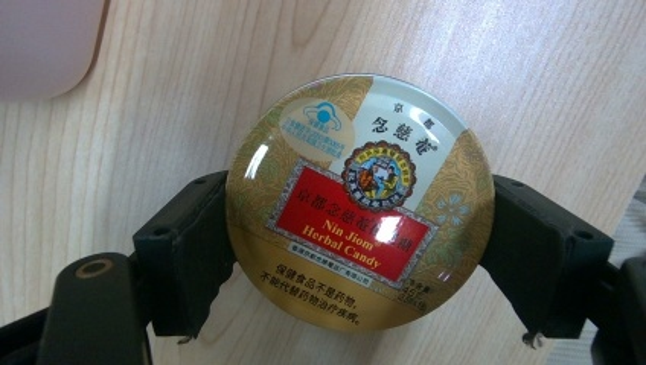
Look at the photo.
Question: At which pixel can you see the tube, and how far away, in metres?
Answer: I can't see the tube here.

